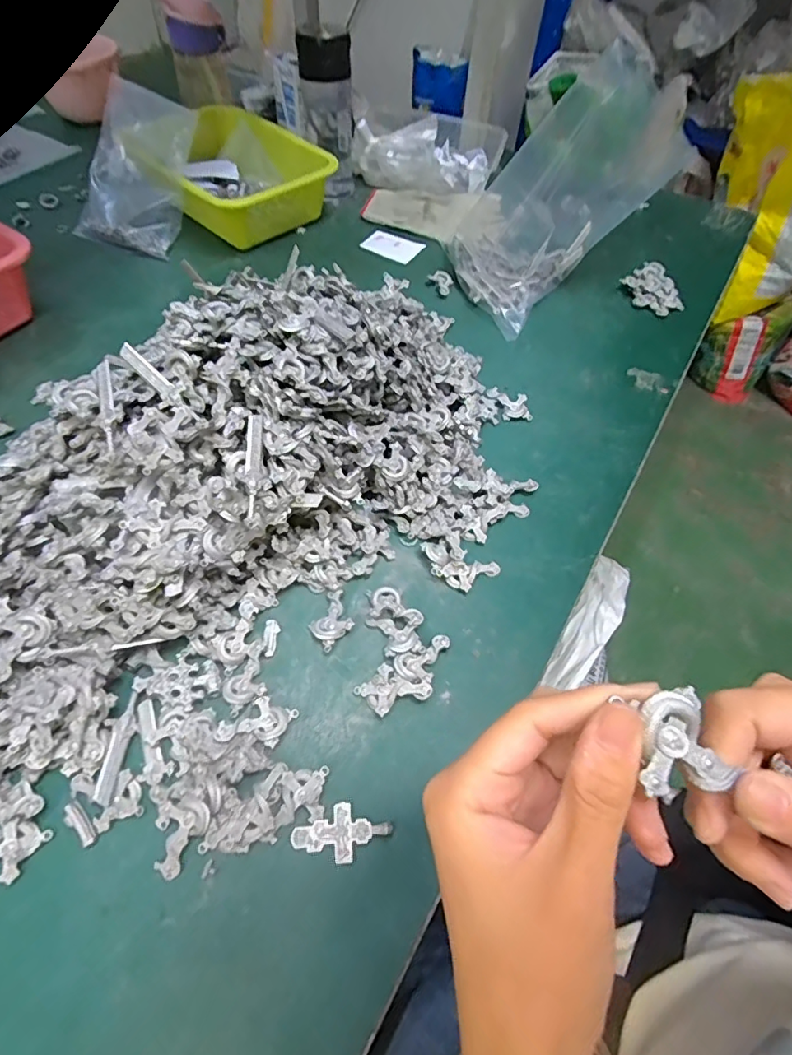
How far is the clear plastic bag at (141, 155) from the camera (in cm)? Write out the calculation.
Endpoints: (160, 95), (123, 247)
Actual size: about 19.9 cm
Size in pixels = sqrt((160 - 123)^2 + (247 - 95)^2) = 156 px
Focal length: about 520 px
Depth = focal length * actual size / size in pixels = 520 * 19.9 / 156 = 66.3 cm
